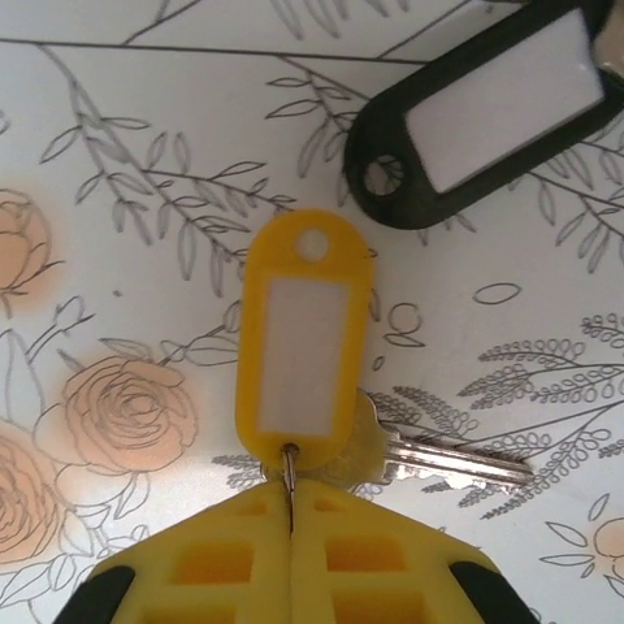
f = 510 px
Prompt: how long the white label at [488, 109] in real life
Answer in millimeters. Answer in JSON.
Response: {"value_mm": 29}

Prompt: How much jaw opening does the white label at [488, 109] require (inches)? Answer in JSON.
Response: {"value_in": 0.5}

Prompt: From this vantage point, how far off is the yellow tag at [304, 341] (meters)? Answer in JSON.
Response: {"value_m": 0.090}

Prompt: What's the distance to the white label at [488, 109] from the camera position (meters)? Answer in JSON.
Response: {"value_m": 0.078}

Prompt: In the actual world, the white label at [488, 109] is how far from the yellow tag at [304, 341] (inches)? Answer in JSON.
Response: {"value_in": 1.9}

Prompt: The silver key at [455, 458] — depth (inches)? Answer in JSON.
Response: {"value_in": 3.9}

